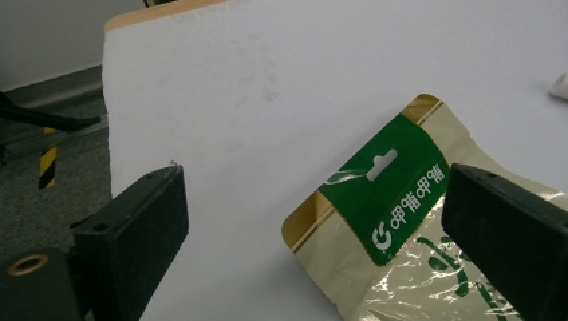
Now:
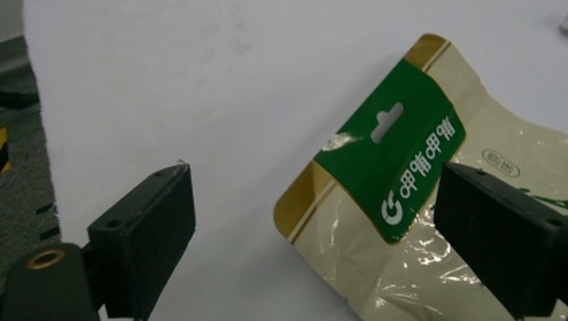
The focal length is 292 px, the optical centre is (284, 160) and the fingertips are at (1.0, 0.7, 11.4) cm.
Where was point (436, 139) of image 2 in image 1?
[426, 182]
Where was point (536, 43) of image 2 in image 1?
[527, 105]
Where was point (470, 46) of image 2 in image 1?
[465, 105]
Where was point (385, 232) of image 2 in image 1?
[374, 255]
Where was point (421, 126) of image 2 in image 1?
[412, 170]
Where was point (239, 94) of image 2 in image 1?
[264, 134]
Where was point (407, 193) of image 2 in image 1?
[397, 224]
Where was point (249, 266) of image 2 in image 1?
[257, 273]
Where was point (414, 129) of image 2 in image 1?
[406, 171]
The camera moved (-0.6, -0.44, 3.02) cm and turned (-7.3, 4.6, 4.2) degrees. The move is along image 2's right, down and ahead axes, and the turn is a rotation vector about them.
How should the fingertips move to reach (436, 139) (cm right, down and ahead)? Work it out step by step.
Same point in image 1: (426, 182)
Lens distortion: small
Without the rotation = (426, 182) rotated by (7.3, -4.6, -4.2) degrees = (398, 135)
Shift in x = 398 − 436 = -38 px
Pixels from centre = 398 − 284 = 114 px
Depth = (focal length × move right − pixels from centre × move ahead) ÷ shift = (292 × (-0.6) − 114 × 3.02) ÷ (-38) = (-175.2 − 344.28) ÷ (-38) = -519.48 ÷ (-38) = 13.7 cm
Right of the camera = (x − centre x) × depth ÷ focal length = (436 − 284) × 13.7 ÷ 292 = 7.1 cm
Down from the camera = (y − centre y) × depth ÷ focal length = (139 − 160) × 13.7 ÷ 292 = -1.0 cm
Offset = (right, down, depth) − fingertips = (7.1, -1.0, 13.7) − (1.0, 0.7, 11.4) = (6.1, -1.7, 2.3) cm
Between the fingers? no
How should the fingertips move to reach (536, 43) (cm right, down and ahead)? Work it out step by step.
Same point in image 1: (527, 105)
Lens distortion: small
Without the rotation = (527, 105) rotated by (7.3, -4.6, -4.2) degrees = (492, 53)
Shift in x = 492 − 536 = -44 px
Pixels from centre = 492 − 284 = 208 px
Depth = (focal length × move right − pixels from centre × move ahead) ÷ shift = (292 × (-0.6) − 208 × 3.02) ÷ (-44) = (-175.2 − 628.16) ÷ (-44) = -803.36 ÷ (-44) = 18.3 cm
Right of the camera ≈ 16.0 cm
Down from the camera ≈ -7.4 cm
Offset = (right, down, depth) − fingertips = (16.0, -7.4, 18.3) − (1.0, 0.7, 11.4) = (15.0, -8.1, 6.9) cm
Between the fingers? no
